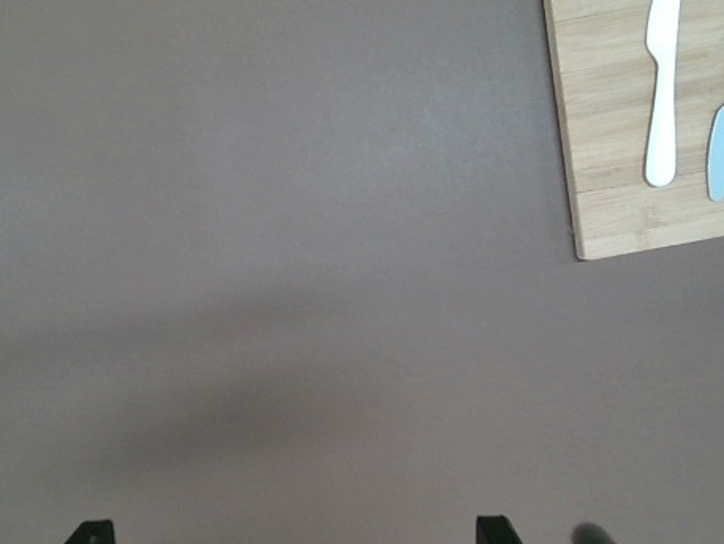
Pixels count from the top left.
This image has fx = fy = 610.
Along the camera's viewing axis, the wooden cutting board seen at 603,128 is 19.4 inches out.
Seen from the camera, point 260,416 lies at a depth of 20.2 inches.
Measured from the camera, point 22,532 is 20.2 inches away.
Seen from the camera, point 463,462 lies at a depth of 20.7 inches.
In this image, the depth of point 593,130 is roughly 19.4 inches.
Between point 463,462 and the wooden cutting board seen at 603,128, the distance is 11.7 inches.
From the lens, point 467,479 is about 20.8 inches away.
